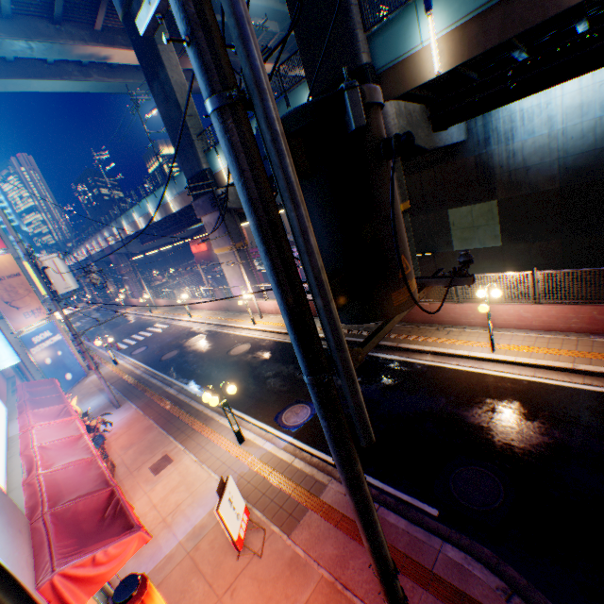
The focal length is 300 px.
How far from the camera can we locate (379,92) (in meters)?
2.07

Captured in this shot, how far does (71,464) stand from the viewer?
5434 millimetres

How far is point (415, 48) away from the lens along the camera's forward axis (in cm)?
1135

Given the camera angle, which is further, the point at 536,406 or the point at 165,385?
the point at 165,385

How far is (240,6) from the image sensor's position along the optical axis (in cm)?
153

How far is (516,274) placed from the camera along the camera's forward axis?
404 inches

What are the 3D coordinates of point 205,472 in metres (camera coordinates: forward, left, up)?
(9.26, 2.97, -5.22)

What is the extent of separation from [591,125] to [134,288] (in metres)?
53.1

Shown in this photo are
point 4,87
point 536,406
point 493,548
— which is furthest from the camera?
point 4,87

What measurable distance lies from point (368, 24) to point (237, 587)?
735 inches

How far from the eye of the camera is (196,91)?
37.8 meters

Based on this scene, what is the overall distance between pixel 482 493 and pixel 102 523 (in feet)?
23.4

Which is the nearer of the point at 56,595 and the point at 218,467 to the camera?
the point at 56,595

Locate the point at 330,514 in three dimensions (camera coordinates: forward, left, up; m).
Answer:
(6.85, -0.65, -4.83)

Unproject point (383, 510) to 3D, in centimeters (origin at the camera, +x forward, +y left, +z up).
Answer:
(659, -178, -454)

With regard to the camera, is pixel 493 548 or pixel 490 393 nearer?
pixel 493 548

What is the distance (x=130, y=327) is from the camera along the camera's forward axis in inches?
1283

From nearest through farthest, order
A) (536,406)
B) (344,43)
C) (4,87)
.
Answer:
(536,406) < (344,43) < (4,87)

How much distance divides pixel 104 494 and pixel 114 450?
29.0ft

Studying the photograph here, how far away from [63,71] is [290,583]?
40.5 meters

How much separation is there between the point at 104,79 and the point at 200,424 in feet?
118

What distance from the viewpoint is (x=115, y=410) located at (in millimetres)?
15055

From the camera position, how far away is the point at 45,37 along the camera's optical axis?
22.6 meters
